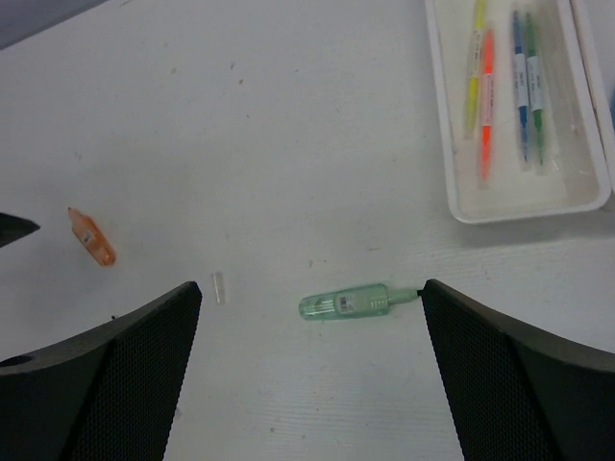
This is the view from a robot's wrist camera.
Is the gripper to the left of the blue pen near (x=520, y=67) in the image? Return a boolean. true
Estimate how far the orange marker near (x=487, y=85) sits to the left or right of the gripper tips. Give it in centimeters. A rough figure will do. 15 cm to the right
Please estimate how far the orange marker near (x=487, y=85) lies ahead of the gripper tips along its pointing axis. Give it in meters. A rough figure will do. roughly 0.23 m
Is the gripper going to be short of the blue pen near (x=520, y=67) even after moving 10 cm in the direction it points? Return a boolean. true
